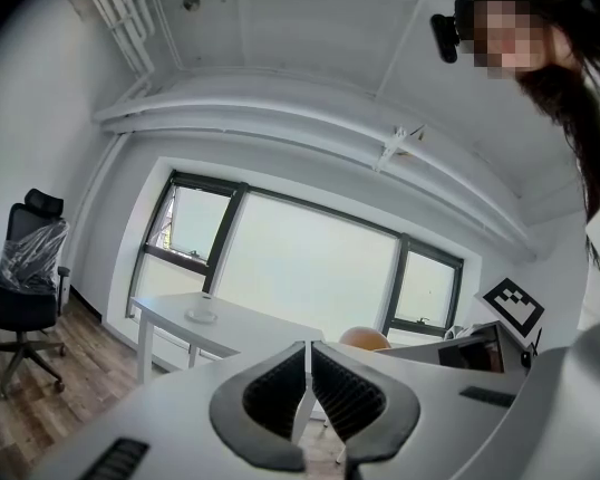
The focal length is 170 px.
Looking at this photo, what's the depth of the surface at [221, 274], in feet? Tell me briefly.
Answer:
About 4.9 feet from the camera.
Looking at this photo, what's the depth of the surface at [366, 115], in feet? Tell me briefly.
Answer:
About 2.9 feet from the camera.
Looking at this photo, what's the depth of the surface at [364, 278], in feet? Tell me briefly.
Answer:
About 5.0 feet from the camera.
